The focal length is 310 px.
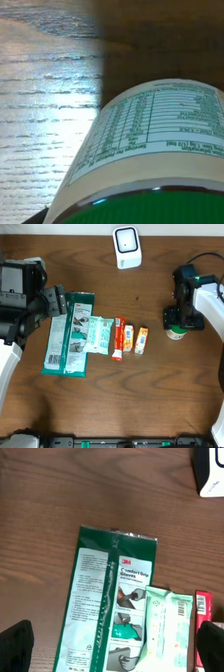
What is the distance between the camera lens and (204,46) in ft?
0.33

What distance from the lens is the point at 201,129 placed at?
0.07 metres

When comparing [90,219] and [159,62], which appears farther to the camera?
[159,62]

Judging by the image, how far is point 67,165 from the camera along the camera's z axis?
0.13m

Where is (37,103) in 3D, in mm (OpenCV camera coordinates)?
(-27, -3, 123)

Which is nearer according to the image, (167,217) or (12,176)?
(167,217)

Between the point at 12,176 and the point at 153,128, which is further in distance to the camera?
the point at 12,176

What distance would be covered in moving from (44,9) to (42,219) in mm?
65

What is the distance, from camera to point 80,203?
62 millimetres

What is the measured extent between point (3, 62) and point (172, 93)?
0.06 meters

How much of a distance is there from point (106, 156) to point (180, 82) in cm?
4.2

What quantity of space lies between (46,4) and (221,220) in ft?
0.28

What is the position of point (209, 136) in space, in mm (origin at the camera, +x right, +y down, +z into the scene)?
(22, 6, 68)

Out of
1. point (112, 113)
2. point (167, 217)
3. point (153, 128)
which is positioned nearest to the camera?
point (167, 217)

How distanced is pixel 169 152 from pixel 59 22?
65 millimetres

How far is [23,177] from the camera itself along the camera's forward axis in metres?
0.14

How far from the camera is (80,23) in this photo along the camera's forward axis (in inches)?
4.20

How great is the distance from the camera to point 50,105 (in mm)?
122

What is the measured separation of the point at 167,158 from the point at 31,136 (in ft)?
0.26

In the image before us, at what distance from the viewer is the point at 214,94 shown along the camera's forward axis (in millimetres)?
93

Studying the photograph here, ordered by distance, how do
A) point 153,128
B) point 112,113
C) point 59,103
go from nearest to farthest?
point 153,128 < point 112,113 < point 59,103

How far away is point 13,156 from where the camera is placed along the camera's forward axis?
136 millimetres

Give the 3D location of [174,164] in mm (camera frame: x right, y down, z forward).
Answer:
(12, 11, 60)
